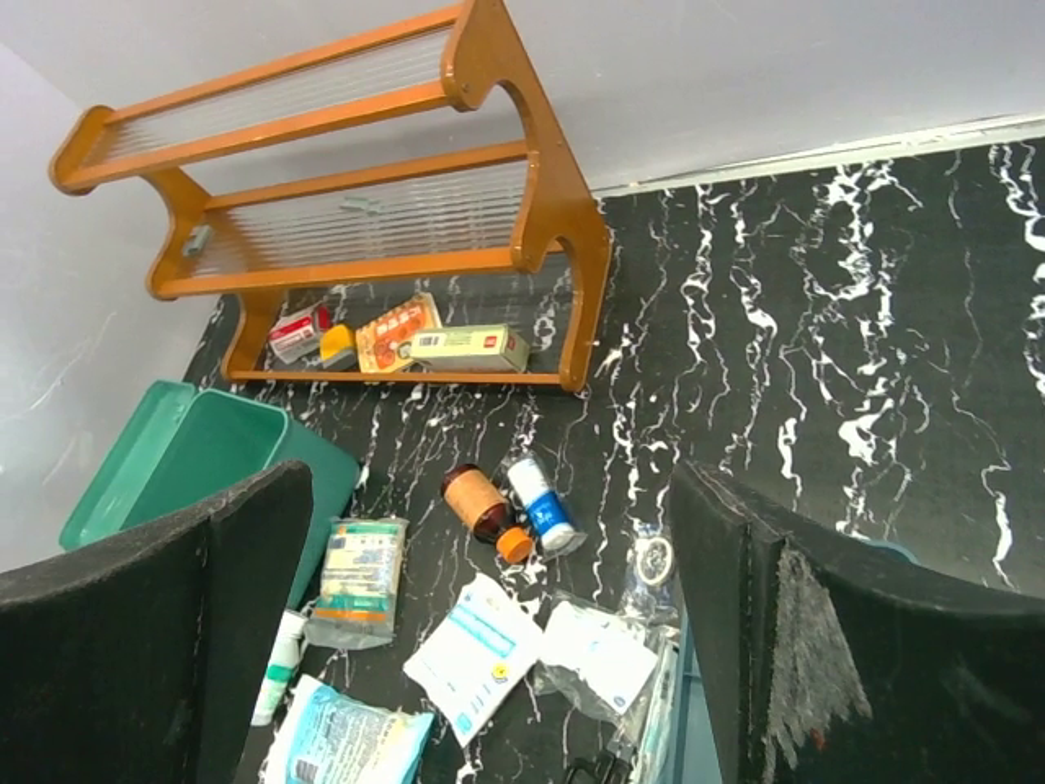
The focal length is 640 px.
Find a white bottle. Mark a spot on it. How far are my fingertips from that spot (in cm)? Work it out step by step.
Where the fingertips would meet: at (488, 470), depth ≈ 14.9 cm
White bottle: at (291, 645), depth ≈ 60.8 cm
Forward = object depth - fingertip depth = 60.8 - 14.9 = 45.9 cm
Right of the fingertips ≈ -21.3 cm
Down from the fingertips ≈ 21.9 cm
Distance = √(forward² + right² + down²) = √(45.9² + (-21.3)² + 21.9²) = 55.1 cm
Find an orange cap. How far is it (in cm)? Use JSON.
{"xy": [513, 546], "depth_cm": 54.7}
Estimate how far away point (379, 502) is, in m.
0.670
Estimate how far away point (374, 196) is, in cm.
64.7
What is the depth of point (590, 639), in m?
0.502
